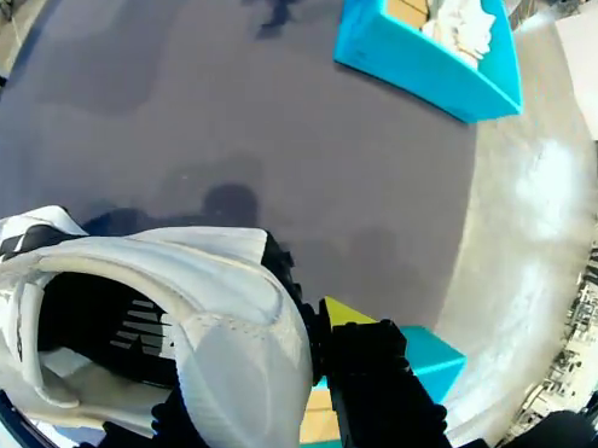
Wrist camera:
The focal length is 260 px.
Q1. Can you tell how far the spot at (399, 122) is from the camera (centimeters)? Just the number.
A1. 36.1

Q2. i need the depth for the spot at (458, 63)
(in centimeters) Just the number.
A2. 22.4

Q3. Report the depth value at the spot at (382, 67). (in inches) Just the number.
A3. 11.8

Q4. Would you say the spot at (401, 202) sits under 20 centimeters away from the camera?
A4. nope

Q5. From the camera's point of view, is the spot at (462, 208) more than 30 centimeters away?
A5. yep

